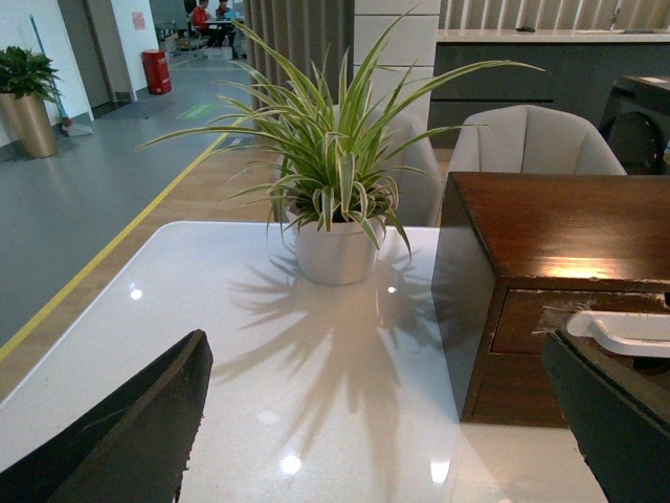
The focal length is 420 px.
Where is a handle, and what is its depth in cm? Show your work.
Position in the image: (623, 331)
Edges: (617, 354), (618, 313)
Size in pixels = sqrt((618 - 617)^2 + (354 - 313)^2) = 41 px
True size: about 3.7 cm
Depth = focal length * true size / size in pixels = 420 * 3.7 / 41 = 37.9 cm
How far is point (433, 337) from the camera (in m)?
0.612
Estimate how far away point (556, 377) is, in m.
0.096
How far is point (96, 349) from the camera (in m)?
0.594
